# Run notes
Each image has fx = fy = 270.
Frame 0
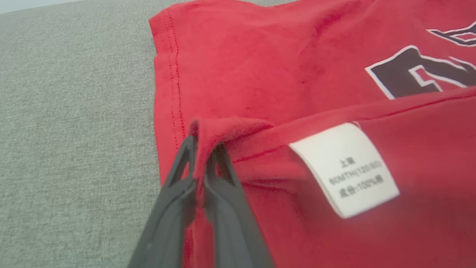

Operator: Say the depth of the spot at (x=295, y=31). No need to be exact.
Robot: Around 21 centimetres
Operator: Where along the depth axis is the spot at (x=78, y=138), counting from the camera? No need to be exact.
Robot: Around 15 centimetres
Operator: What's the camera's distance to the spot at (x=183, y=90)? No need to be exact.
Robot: Around 17 centimetres
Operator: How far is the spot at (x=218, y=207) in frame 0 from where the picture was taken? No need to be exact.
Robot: Around 8 centimetres
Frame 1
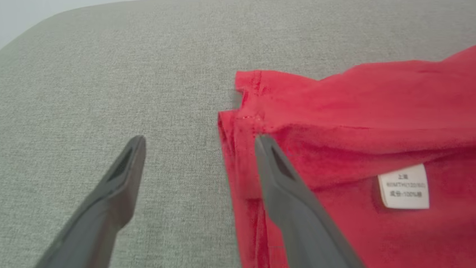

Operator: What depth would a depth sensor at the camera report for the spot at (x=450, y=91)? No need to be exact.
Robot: Around 22 centimetres
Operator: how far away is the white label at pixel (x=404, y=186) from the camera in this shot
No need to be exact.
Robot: Around 16 centimetres
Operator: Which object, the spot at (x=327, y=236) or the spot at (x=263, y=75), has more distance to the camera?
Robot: The spot at (x=263, y=75)
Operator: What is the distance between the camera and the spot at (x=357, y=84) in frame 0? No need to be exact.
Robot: Around 19 centimetres
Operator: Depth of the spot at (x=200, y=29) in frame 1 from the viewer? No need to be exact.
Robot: Around 29 centimetres
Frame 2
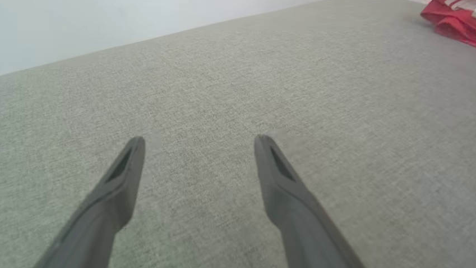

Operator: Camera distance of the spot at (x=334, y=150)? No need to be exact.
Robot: Around 17 centimetres
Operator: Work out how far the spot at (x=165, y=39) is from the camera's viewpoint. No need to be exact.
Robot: Around 32 centimetres
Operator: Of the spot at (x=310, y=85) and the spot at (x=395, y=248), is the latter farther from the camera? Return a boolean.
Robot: False
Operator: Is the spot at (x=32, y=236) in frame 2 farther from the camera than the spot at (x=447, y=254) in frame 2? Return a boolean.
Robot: False
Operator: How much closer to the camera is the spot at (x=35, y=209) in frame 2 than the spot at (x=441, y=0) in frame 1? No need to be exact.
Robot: 21 centimetres
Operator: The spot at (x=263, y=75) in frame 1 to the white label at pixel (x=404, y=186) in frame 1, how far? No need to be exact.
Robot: Around 12 centimetres
